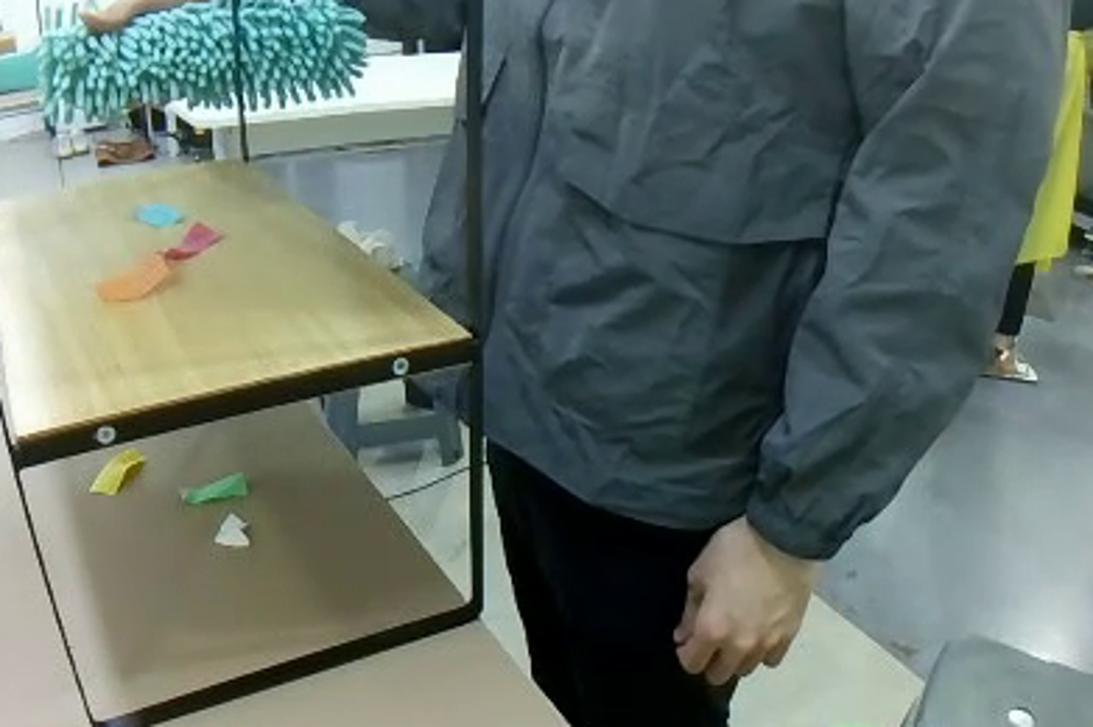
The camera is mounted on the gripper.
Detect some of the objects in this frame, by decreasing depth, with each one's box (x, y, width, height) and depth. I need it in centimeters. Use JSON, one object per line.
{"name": "gray plastic stool", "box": [321, 391, 143, 76], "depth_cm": 230.4}
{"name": "yellow paper scrap", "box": [89, 447, 56, 48], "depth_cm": 65.9}
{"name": "orange paper scrap", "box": [95, 254, 78, 48], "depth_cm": 51.2}

